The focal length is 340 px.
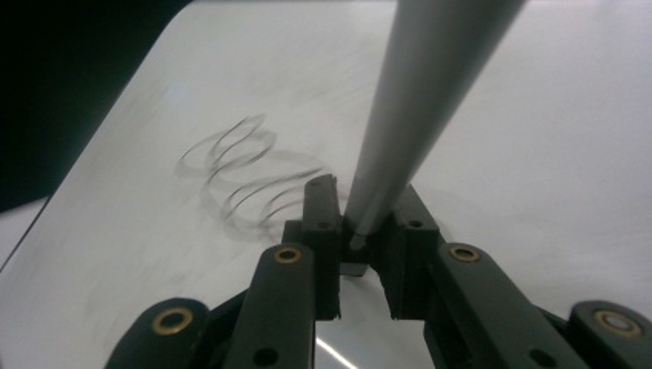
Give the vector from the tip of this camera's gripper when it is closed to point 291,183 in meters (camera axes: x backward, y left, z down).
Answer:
(-0.039, 0.024, -0.007)

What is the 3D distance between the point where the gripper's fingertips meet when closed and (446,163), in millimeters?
40

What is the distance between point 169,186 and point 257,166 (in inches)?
2.59

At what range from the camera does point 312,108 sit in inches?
6.46

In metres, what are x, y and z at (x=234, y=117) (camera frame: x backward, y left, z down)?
(-0.192, 0.052, -0.038)

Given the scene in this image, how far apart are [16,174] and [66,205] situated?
0.695 ft

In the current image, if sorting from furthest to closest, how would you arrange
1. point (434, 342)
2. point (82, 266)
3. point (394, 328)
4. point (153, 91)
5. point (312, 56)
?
point (153, 91)
point (82, 266)
point (312, 56)
point (394, 328)
point (434, 342)

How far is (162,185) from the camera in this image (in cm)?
20.0

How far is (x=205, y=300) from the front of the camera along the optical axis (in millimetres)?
150

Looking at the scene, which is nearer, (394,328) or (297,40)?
(394,328)

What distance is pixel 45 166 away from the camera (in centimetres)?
38.2

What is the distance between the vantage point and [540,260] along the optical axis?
0.324 feet

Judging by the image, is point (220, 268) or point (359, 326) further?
point (220, 268)

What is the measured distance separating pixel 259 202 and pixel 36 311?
18.0 cm

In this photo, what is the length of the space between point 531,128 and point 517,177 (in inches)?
0.76

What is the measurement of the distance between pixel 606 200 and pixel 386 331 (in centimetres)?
7.7

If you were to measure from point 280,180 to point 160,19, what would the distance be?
239mm

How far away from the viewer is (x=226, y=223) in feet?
0.532

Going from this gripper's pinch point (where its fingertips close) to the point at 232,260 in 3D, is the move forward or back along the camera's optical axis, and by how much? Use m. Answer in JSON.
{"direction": "forward", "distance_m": 0.039}

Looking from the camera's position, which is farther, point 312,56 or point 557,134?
point 312,56

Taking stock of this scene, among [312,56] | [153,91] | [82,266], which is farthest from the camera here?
[153,91]

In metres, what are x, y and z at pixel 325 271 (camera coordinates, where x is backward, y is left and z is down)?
(-0.077, 0.000, 0.020)

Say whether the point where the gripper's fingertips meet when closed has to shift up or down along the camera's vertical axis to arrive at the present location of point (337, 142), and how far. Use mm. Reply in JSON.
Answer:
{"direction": "up", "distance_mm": 25}

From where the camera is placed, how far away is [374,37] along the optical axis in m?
0.164

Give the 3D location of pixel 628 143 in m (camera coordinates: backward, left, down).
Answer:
(-0.101, -0.092, -0.012)

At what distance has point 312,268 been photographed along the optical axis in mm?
68

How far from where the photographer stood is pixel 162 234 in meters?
0.182
